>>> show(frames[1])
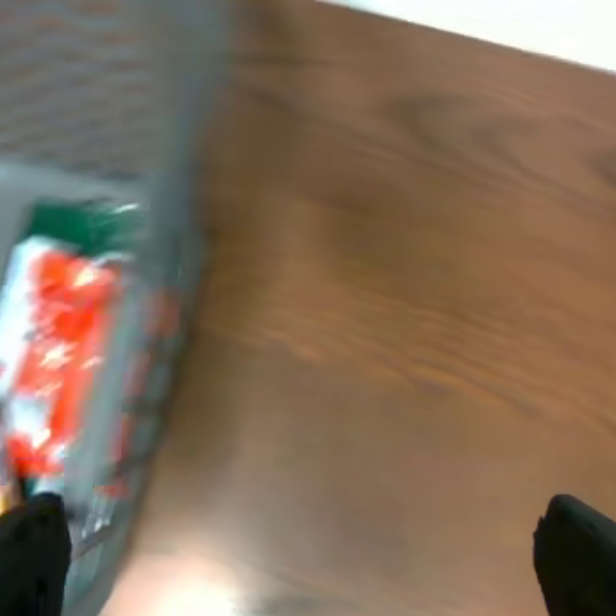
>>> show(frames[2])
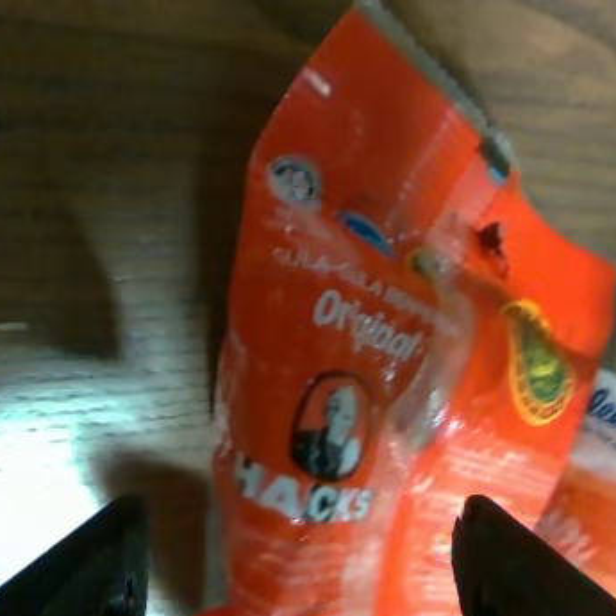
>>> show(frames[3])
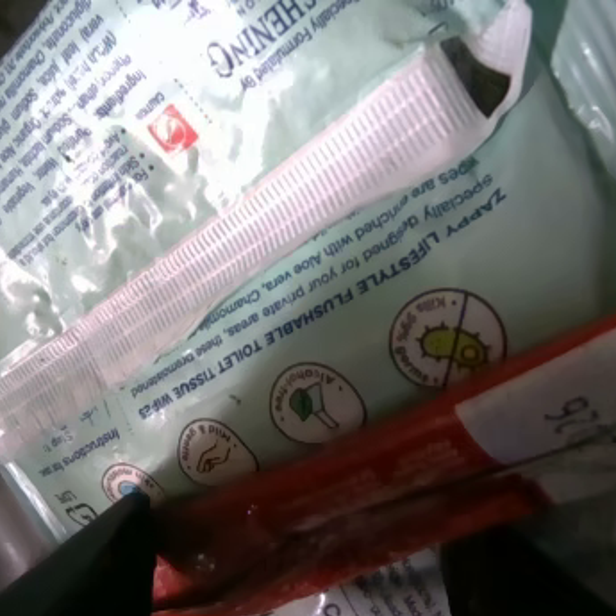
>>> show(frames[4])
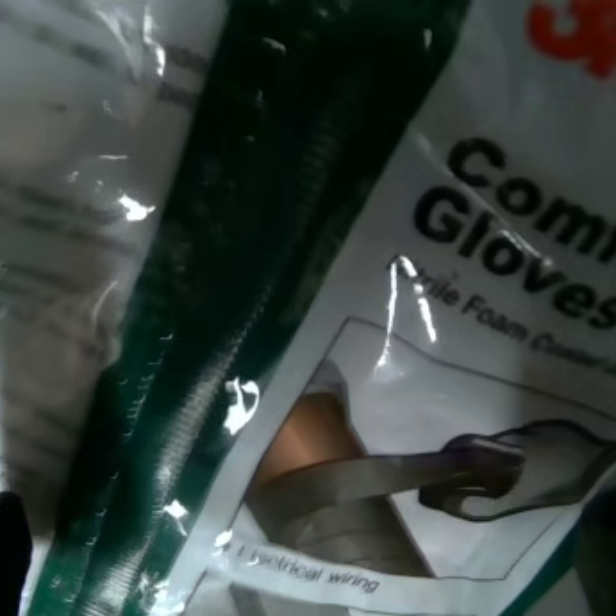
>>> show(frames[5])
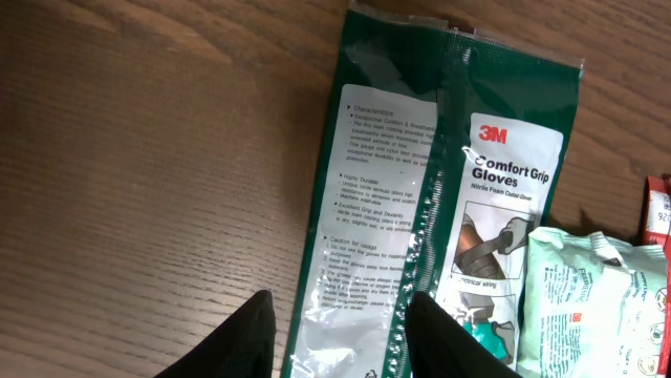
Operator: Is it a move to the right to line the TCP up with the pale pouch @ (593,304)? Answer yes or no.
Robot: yes
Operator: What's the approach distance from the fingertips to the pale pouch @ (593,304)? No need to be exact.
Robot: approx. 3 inches
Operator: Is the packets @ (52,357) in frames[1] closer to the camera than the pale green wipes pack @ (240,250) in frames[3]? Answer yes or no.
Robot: no
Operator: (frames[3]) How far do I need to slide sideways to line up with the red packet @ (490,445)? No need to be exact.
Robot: right: 1 inch
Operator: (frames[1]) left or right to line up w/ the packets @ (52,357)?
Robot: left
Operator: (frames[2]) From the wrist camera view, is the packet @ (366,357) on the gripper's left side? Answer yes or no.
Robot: no
